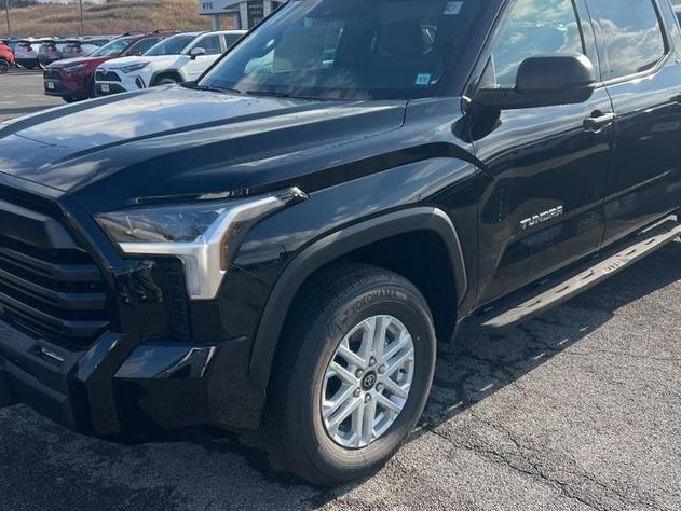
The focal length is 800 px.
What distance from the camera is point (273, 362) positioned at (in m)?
2.75

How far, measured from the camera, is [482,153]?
130 inches

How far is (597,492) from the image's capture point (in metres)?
3.06

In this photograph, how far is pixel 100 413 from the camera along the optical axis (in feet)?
8.31

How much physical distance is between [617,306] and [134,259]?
3.42 m

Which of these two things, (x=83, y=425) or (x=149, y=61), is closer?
(x=83, y=425)

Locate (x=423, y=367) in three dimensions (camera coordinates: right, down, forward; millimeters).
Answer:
(334, 448, 3245)

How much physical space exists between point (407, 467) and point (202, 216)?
143 cm

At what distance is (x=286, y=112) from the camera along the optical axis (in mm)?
3171

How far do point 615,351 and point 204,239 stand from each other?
2696 millimetres

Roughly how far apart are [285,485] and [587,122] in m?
2.21

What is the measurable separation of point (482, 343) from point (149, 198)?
2.48 m

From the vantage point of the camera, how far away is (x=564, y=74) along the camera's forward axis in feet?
10.2

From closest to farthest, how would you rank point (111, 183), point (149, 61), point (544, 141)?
point (111, 183)
point (544, 141)
point (149, 61)

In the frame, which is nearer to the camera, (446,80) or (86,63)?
(446,80)

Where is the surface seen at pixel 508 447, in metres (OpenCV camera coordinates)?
(0.70, 0.80, 3.38)

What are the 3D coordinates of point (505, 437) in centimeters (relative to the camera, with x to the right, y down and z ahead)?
(71, 78, 347)

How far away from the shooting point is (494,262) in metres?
3.47

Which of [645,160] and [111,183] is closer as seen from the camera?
[111,183]

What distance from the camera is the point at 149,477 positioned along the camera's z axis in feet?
10.6

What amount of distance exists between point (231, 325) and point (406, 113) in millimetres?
1142

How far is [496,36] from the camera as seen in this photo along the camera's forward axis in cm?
351

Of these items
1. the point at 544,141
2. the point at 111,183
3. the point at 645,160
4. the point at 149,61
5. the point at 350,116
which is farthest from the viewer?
the point at 149,61
